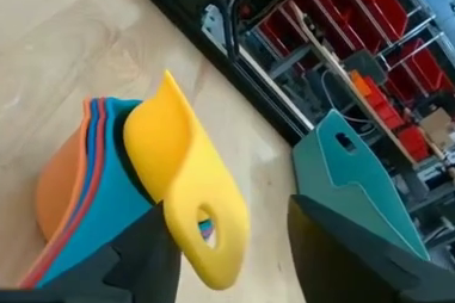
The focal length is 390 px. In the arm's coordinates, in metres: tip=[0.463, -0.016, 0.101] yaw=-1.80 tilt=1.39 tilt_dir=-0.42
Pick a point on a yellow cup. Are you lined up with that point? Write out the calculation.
Yellow cup: pixel (184, 185)
Going straight down, the gripper lands at: (224, 216)
Offset right in the image ~ -0.016 m
Offset up in the image ~ -0.001 m
Image right, in the arm's axes = (cos(yaw), sin(yaw)) = (cos(-1.80), sin(-1.80)) = (-0.227, -0.974)
Image up, in the arm's axes = (-sin(yaw), cos(yaw)) = (0.974, -0.227)
Move = offset right * image right + offset up * image up = -0.016 * (-0.227, -0.974) + (-0.001) * (0.974, -0.227) = (0.003, 0.016) m
Goal = tip + move = (0.463, -0.016) + (0.003, 0.016) = (0.466, 0.000) m
Length of the move = sqrt(0.003**2 + 0.016**2) = 0.016 m
Lined up (within 0.02 m)? 0.016 < 0.02, so yes
